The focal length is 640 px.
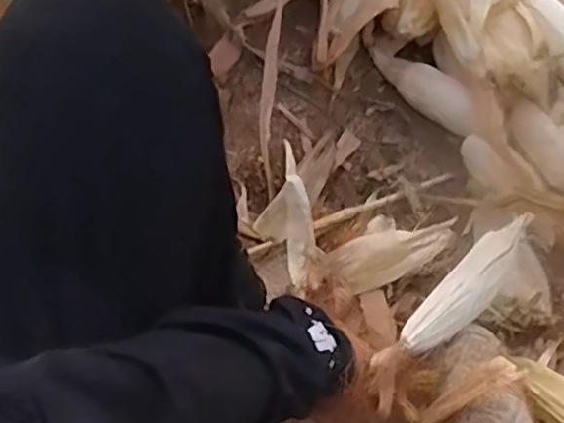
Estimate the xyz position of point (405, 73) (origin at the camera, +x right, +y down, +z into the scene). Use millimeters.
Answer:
(165, -185, 863)

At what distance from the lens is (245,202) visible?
2.440 feet

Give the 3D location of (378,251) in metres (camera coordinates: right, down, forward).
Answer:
(0.105, 0.043, 0.697)

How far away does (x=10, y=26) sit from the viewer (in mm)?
373

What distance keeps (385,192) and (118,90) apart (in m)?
0.478

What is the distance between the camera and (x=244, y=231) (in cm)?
72.4

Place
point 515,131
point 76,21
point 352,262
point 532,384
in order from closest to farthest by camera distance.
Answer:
point 76,21, point 532,384, point 352,262, point 515,131

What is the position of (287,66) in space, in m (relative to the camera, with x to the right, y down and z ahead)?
(0.008, -0.188, 0.832)

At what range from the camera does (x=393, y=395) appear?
571 mm

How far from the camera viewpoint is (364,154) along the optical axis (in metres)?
0.850

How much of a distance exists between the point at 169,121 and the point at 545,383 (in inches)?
17.03

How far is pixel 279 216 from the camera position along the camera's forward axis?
0.751 meters

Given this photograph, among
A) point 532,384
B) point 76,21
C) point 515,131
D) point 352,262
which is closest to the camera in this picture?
point 76,21

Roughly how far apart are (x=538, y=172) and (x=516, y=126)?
0.225 ft

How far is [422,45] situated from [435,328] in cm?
48.7

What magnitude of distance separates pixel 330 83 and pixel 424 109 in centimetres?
12.9

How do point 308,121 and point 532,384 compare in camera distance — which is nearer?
point 532,384

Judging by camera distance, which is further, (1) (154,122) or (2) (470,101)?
(2) (470,101)

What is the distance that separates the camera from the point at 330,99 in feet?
2.796

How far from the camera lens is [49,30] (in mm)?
373

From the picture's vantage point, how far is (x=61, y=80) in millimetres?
376

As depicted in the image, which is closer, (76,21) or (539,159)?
(76,21)

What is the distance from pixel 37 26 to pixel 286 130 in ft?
1.548
